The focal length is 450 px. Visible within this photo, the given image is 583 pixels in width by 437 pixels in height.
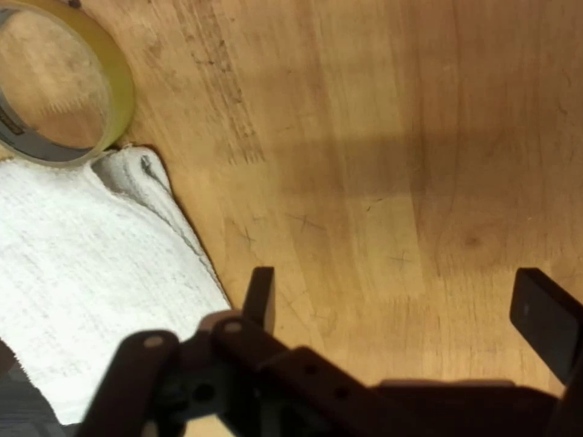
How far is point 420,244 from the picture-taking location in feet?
0.882

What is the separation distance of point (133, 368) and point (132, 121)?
7.39 inches

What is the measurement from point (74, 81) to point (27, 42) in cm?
2.9

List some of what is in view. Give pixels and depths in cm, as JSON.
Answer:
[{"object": "yellow tape roll", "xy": [121, 91], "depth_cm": 23.5}, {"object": "folded white towel", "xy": [66, 261], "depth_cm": 30.1}]

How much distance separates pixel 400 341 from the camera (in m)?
0.308

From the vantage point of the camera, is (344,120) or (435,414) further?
(344,120)

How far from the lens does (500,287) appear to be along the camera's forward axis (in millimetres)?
276

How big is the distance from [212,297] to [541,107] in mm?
226

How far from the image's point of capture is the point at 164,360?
0.102 m

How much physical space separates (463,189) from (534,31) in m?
0.085

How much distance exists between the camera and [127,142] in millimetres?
262

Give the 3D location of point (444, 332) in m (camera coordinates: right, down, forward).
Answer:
(0.105, 0.078, 0.299)

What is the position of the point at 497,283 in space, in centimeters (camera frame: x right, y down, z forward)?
(13.0, 4.1, 27.5)

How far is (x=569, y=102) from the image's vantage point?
0.219 meters

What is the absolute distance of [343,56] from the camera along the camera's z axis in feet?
0.733

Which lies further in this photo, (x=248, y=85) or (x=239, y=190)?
(x=239, y=190)

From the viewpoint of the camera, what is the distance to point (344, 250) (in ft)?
0.913

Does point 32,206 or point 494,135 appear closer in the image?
point 494,135
